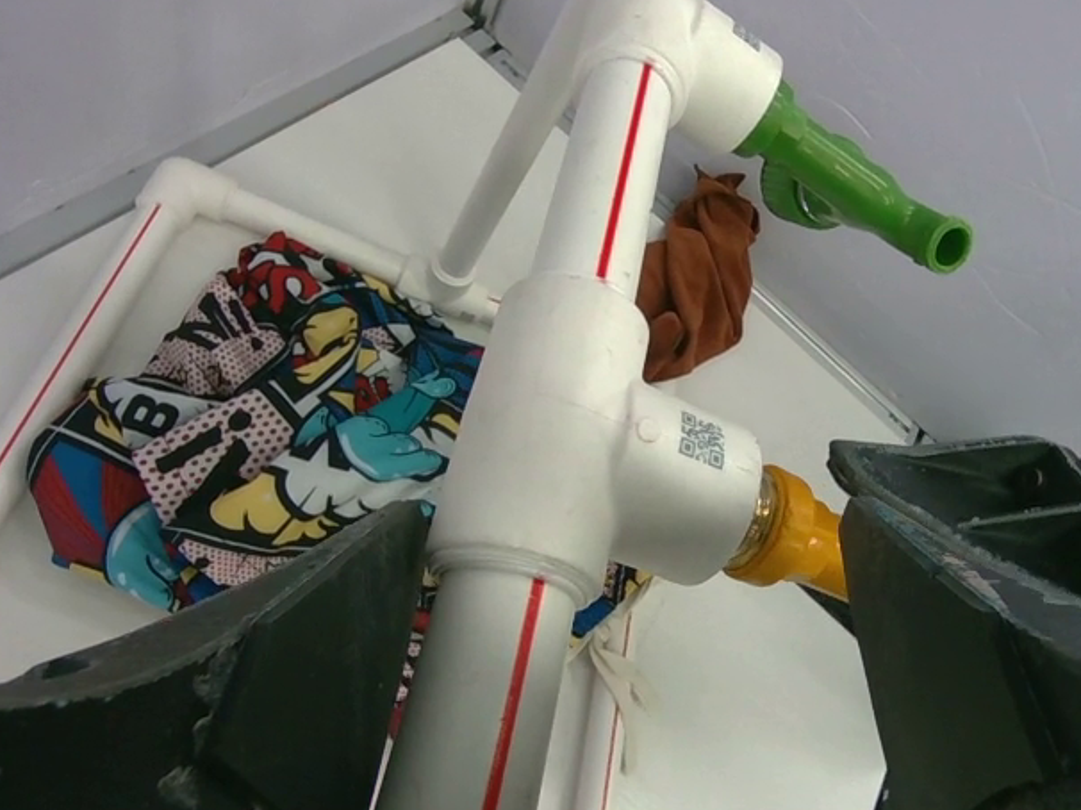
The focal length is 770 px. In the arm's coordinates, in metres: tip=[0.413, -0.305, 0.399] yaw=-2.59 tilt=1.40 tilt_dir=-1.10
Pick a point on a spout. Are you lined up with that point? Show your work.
Spout: at (826, 190)
Where the gripper would land if it went straight down: (630, 507)
Gap right in the picture ~ 0.086 m
Gap up in the picture ~ 0.140 m
Picture right, in the arm's axes = (cos(yaw), sin(yaw)) = (cos(-2.59), sin(-2.59)) = (-0.852, -0.524)
Picture up, in the arm's axes = (-sin(yaw), cos(yaw)) = (0.524, -0.852)
Move = gap right * picture right + gap up * picture up = 0.086 * (-0.852, -0.524) + 0.140 * (0.524, -0.852) = (0.000, -0.164) m
Goal = tip + move = (0.413, -0.305) + (0.000, -0.164) = (0.413, -0.469) m
Distance to move = sqrt(0.000**2 + (-0.164)**2) = 0.164 m
Lined up (within 0.02 m)? 0.164 >= 0.02, so no
